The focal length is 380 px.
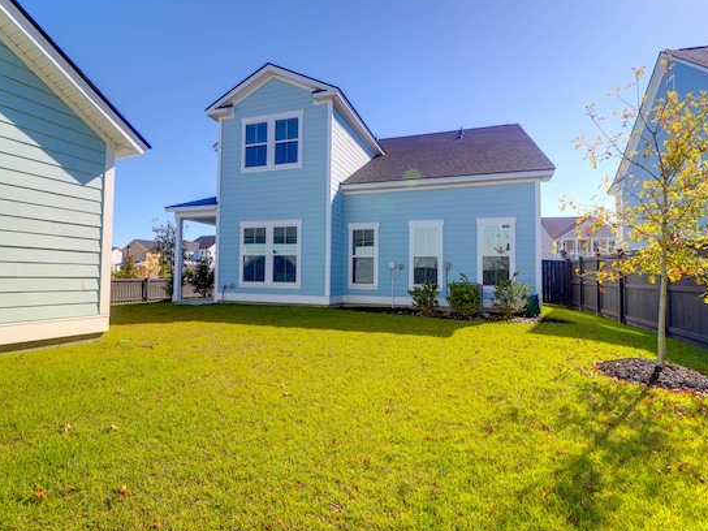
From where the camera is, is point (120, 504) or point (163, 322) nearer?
point (120, 504)

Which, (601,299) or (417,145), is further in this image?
(417,145)

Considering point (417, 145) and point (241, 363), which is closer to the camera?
point (241, 363)

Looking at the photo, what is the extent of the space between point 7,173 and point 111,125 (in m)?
1.86

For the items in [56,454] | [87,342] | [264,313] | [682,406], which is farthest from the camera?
[264,313]

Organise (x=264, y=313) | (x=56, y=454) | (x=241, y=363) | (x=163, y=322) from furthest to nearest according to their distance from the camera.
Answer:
1. (x=264, y=313)
2. (x=163, y=322)
3. (x=241, y=363)
4. (x=56, y=454)

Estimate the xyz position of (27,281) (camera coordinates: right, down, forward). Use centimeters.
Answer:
(-494, 24, 537)

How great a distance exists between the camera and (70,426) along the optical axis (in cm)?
308

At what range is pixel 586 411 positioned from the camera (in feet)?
12.3

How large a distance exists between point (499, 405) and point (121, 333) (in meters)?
6.92

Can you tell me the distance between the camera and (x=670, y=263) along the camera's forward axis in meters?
5.16

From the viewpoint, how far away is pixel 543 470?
272 cm

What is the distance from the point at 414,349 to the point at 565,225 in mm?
46895

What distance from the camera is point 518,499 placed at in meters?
2.40

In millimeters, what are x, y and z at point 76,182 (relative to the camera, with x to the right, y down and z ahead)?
(-4687, -1395, 6001)

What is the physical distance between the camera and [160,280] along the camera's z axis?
627 inches

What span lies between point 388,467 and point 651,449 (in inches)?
82.5

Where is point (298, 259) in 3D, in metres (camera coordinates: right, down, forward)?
(-1.80, -0.20, 11.91)

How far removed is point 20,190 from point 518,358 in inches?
307

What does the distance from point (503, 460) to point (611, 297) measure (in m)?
9.50

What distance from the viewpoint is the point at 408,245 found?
38.8 feet

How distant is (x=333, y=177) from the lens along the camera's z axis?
11.9 metres

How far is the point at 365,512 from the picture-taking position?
86.1 inches
